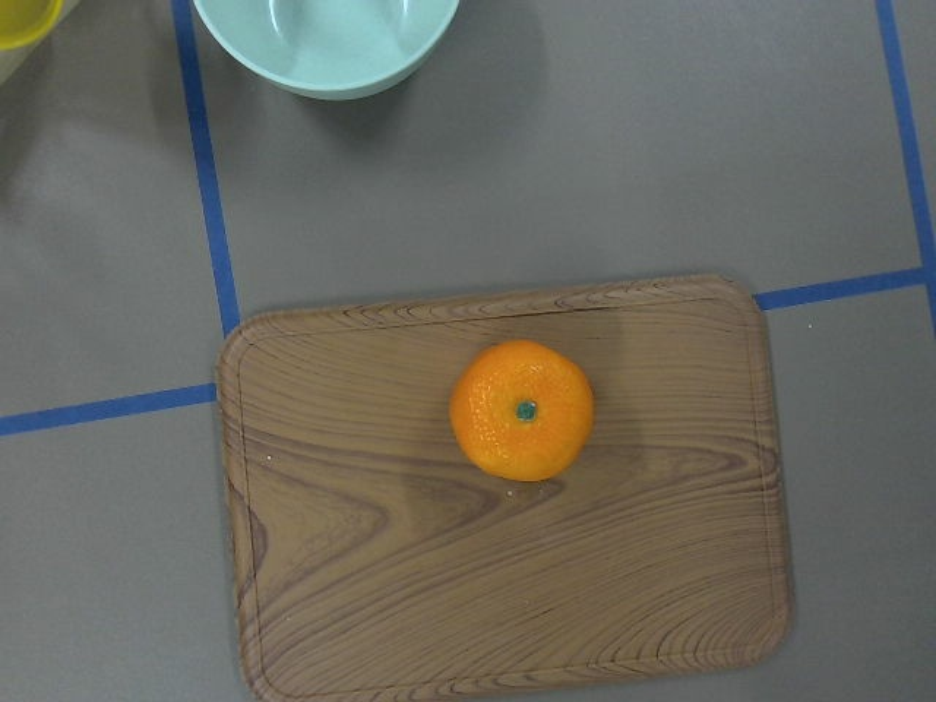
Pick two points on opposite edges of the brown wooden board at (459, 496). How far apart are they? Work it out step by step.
Real span ≈ 29.7 cm
Opposite edges: (231, 516), (778, 469)
Span in pixels = √((778 − 231)² + (516 − 469)²) = 549 px
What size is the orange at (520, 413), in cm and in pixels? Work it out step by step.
Real span ≈ 6.5 cm
Opposite edges: (488, 471), (555, 351)
Span in pixels = √((555 − 488)² + (471 − 351)²) = 137 px
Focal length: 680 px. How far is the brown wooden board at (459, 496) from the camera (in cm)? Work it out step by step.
Depth = focal length × real span / span in pixels = 680 × 29.7 / 549 = 36.8 cm
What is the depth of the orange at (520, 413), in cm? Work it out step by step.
Depth = focal length × real span / span in pixels = 680 × 6.5 / 137 = 32.3 cm
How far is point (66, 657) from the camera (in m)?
0.36
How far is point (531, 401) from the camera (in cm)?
31.7
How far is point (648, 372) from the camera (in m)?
0.37
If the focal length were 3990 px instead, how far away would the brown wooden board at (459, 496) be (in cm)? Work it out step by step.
Depth = focal length × real span / span in pixels = 3990 × 29.7 / 549 = 215.9 cm
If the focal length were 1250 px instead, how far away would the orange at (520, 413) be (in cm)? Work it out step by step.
Depth = focal length × real span / span in pixels = 1250 × 6.5 / 137 = 59.3 cm
